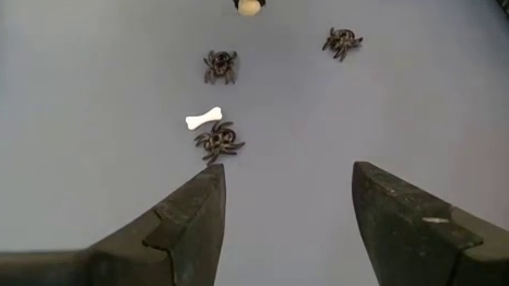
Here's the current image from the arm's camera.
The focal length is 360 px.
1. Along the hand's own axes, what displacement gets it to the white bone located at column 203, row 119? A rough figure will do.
Move 5 centimeters to the left, 3 centimeters down and 14 centimeters forward.
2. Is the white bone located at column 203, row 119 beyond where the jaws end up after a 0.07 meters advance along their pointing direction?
Yes.
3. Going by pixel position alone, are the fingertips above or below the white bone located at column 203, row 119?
The fingertips appear below the white bone located at column 203, row 119 in the picture.
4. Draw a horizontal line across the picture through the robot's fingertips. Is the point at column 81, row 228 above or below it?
The point at column 81, row 228 appears below the robot's fingertips in the picture.
